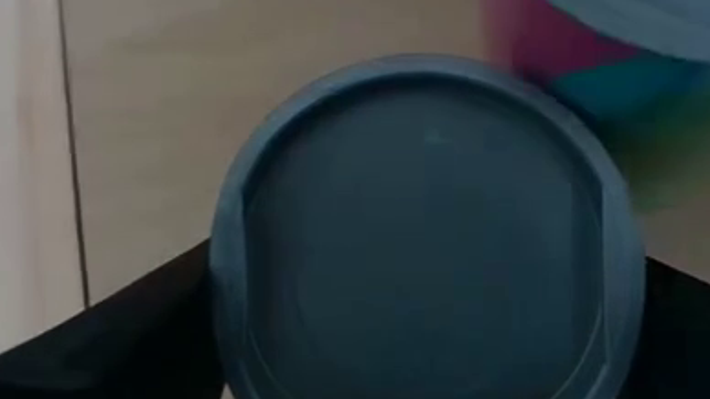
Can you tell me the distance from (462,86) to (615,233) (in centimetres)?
3.0

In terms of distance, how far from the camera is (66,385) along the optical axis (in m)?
0.06

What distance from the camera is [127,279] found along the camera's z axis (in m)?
0.15

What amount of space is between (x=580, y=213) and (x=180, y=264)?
0.06 meters

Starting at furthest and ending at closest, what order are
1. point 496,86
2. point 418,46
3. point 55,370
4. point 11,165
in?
point 11,165, point 418,46, point 496,86, point 55,370

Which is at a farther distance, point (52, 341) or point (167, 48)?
point (167, 48)

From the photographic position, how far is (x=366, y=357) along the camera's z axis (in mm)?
90

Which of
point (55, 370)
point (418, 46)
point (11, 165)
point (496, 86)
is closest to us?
point (55, 370)

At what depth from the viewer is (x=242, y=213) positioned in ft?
0.30

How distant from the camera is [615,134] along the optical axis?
0.09 metres

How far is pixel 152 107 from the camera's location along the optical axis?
161 millimetres

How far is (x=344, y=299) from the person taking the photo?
0.09 meters

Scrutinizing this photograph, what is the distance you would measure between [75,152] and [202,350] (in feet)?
0.34

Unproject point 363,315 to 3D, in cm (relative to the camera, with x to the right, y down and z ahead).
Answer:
(0.1, 1.7, 9.1)

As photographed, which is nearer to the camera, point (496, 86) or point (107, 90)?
point (496, 86)

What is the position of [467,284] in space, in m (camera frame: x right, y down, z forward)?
(0.017, 0.013, 0.090)

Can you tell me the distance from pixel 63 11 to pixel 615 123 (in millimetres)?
161

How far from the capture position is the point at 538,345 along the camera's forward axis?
8.7 centimetres

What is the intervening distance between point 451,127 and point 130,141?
0.337 feet

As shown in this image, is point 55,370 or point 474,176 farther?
point 474,176

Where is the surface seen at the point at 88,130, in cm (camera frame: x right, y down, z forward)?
(-7.3, -1.9, 16.4)

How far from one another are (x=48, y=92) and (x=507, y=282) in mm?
145

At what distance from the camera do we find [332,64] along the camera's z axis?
151mm
